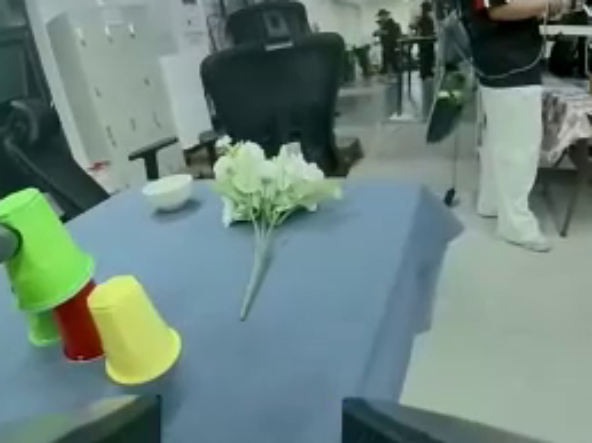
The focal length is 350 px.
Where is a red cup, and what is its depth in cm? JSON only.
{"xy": [74, 320], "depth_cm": 31.3}
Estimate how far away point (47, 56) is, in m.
2.762
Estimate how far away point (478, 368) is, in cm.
98.4
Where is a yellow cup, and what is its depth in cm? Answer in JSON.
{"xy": [141, 343], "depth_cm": 28.2}
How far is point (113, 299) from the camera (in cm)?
27.2
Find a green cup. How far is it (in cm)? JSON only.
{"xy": [49, 269], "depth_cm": 23.3}
